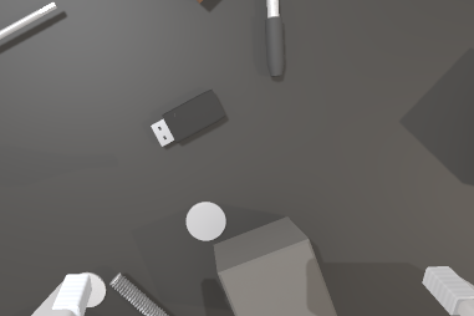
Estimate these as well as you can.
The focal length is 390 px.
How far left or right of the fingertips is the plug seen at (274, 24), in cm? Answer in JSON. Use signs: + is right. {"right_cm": 2.8}
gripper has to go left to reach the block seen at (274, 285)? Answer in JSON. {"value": false}
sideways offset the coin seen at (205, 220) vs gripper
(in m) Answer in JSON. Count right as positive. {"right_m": -0.010}
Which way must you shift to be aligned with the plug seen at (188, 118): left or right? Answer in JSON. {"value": "left"}
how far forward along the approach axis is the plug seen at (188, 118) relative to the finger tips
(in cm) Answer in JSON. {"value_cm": 12.2}
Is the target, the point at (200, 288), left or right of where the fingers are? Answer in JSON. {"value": "left"}
